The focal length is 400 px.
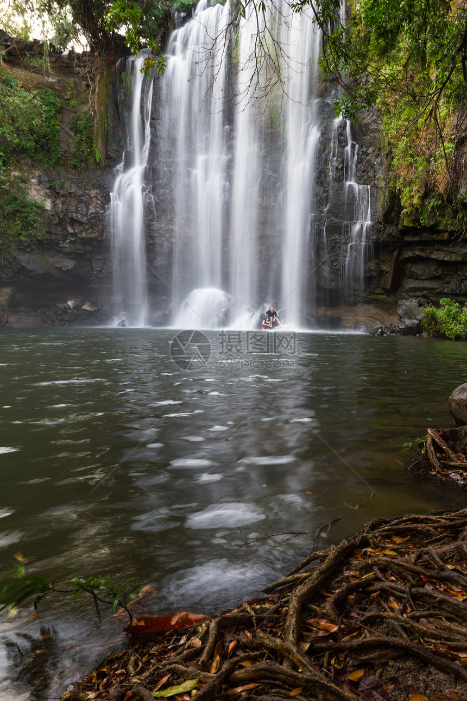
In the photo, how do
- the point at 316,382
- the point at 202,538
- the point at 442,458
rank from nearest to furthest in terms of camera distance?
the point at 202,538
the point at 442,458
the point at 316,382

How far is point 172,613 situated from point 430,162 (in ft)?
55.5

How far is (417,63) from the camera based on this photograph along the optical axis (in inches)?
317

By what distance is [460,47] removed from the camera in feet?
12.4

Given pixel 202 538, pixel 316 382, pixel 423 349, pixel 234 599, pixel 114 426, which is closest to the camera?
pixel 234 599

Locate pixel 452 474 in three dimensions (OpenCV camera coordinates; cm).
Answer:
(196, 111, 362)

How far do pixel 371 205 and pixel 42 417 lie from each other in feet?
75.9

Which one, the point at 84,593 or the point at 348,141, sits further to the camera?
the point at 348,141

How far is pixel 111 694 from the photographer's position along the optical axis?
1.46 metres

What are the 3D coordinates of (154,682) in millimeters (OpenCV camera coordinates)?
(-288, 1210, 1474)

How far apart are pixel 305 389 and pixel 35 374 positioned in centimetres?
588

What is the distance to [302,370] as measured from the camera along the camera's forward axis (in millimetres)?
9773

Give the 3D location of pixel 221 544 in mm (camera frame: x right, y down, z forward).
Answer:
(-82, 1302, 2715)

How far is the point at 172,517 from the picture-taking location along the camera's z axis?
3.06m

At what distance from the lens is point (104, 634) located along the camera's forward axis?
191cm

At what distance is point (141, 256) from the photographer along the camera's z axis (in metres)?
29.5

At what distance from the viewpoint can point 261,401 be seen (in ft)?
22.2

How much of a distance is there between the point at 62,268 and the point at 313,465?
28252mm

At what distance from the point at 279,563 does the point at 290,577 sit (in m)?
0.33

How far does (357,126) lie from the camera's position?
24.1 m

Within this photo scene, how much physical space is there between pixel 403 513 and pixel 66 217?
28877 mm

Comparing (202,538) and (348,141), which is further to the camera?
(348,141)

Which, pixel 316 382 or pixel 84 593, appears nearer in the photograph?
pixel 84 593
